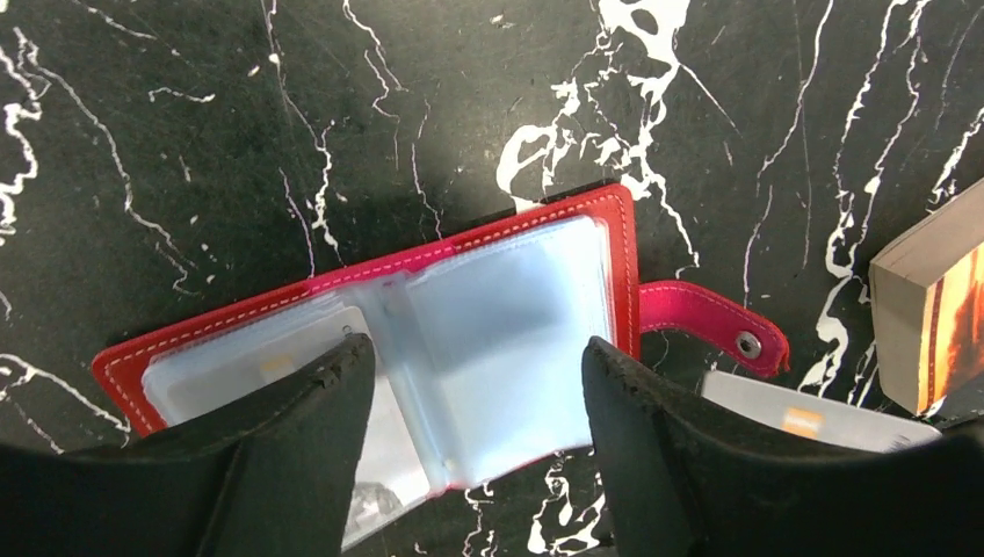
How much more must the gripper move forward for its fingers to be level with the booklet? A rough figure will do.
The booklet: 4 centimeters.
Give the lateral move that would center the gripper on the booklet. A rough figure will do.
I'd say 18 centimeters to the right.
